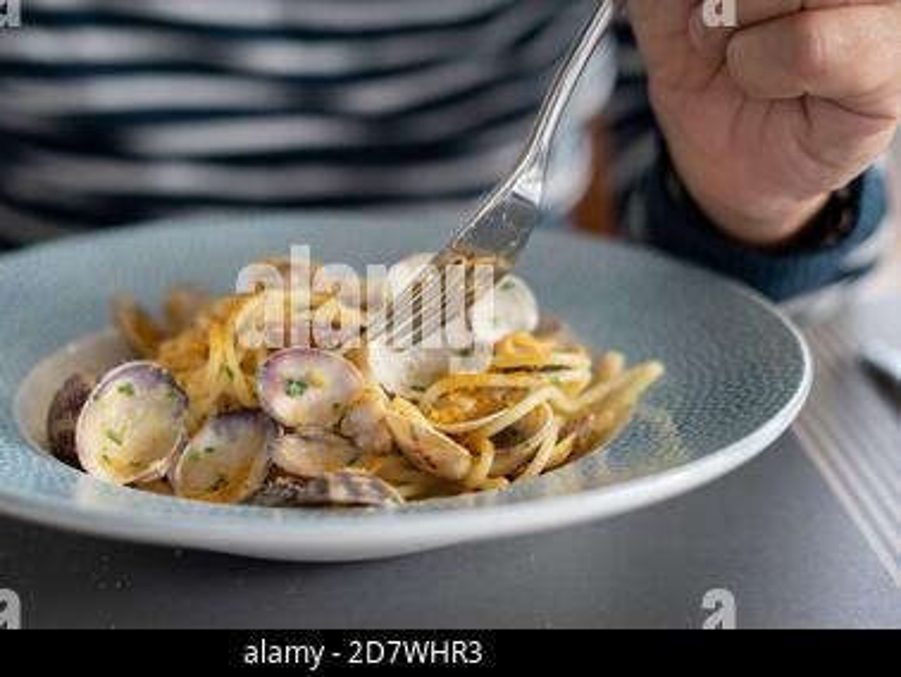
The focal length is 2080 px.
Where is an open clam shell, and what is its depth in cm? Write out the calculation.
Location: (132, 425)
Edge pixels: (101, 477), (163, 370)
Span in the image = √((163 - 101)² + (477 - 370)²) = 124 px
Physical span ≈ 3.4 cm
Depth = focal length × physical span / span in the image = 2080 × 3.4 / 124 = 57.0 cm
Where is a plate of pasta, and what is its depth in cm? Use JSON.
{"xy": [318, 394], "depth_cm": 55.9}
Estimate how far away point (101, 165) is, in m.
0.819
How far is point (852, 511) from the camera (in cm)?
57.8
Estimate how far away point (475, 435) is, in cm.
56.8
